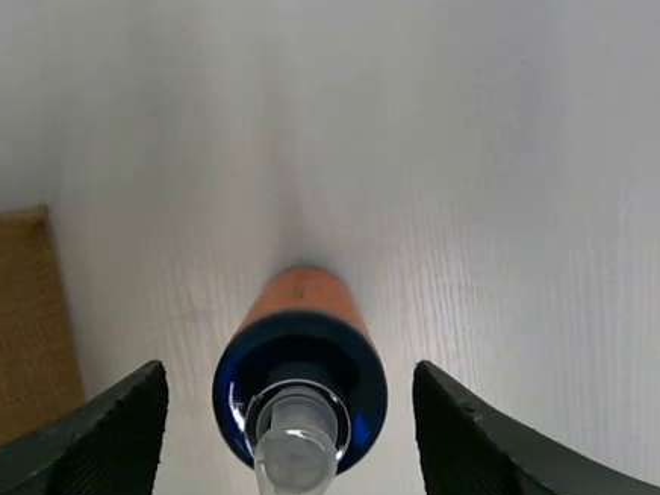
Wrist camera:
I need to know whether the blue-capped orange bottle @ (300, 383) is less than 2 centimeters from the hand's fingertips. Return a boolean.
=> True
